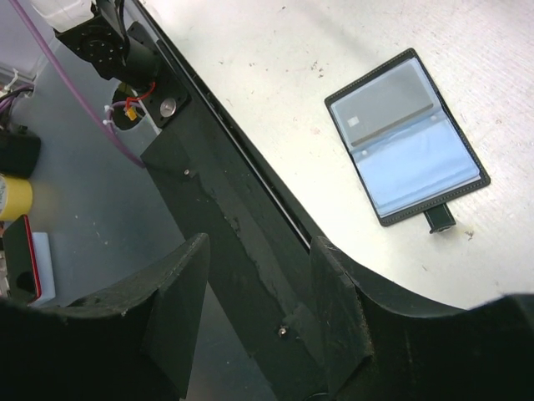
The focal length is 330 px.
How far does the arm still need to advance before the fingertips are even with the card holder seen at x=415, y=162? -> 15.0 centimeters
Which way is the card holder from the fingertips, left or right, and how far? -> Right 14.9 centimeters
